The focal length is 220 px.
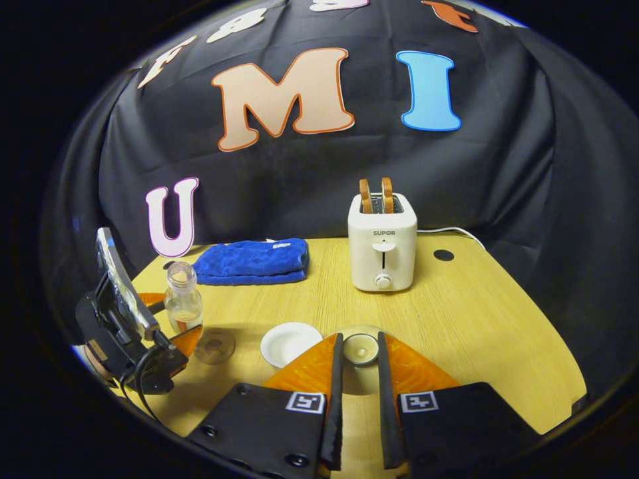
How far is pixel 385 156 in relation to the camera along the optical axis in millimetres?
518

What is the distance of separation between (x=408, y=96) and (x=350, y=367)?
626 mm

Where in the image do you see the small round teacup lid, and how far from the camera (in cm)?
(361, 350), 12.2 cm

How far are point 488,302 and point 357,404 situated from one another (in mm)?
321

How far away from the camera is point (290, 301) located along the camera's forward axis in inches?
16.84

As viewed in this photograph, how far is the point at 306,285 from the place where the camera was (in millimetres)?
470

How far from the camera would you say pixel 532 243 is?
44.8 centimetres

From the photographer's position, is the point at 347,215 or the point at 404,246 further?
the point at 347,215

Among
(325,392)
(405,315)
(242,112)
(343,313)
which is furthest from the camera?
(242,112)

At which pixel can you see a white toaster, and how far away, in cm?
[381,248], 33.9 cm

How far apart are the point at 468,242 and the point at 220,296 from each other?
27.38 inches

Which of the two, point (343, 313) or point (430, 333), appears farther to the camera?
point (343, 313)

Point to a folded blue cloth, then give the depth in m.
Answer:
(253, 261), 0.556 m

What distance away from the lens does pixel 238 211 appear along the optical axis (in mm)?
684

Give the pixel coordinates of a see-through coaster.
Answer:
[213, 345]

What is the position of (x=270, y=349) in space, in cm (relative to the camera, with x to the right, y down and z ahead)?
(-7.6, 17.1, 25.9)

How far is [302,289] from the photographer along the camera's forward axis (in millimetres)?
462

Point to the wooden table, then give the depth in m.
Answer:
(480, 319), 0.272 m

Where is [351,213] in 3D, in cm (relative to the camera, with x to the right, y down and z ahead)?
(6.0, -5.8, 40.6)

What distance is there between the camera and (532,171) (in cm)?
36.9

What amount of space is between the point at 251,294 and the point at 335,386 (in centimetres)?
42.4

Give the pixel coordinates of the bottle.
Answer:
[182,302]

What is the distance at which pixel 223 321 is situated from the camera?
1.262 feet
